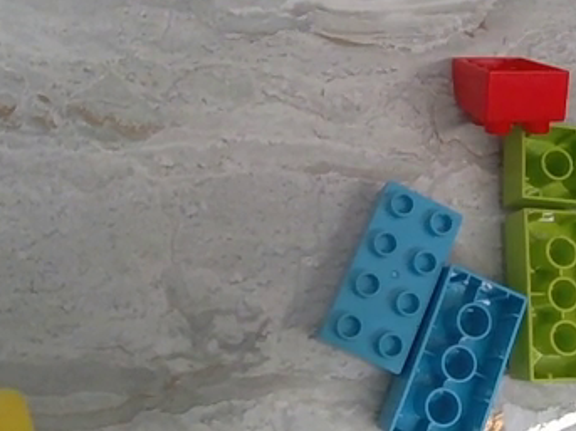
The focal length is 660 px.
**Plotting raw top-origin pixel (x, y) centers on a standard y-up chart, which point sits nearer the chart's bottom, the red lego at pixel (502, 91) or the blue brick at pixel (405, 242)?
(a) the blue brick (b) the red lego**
(b) the red lego

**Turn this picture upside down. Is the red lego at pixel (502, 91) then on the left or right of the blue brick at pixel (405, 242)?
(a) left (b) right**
(a) left

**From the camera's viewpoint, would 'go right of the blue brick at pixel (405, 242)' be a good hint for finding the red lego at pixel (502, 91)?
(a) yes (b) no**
(a) yes

